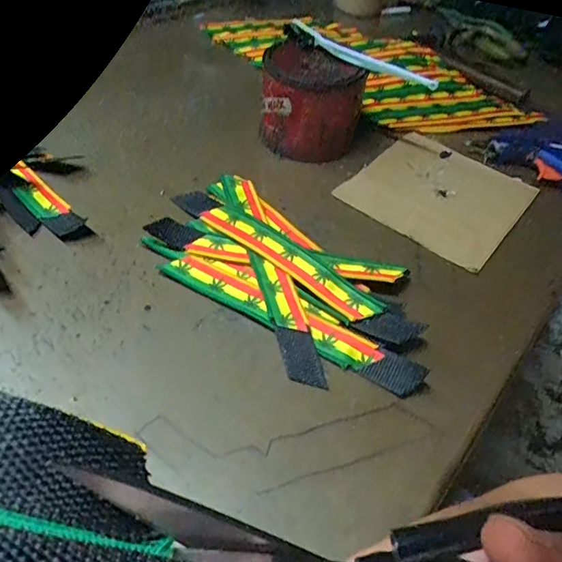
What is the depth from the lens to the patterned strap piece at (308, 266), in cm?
41.5
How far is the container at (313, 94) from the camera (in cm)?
51.2
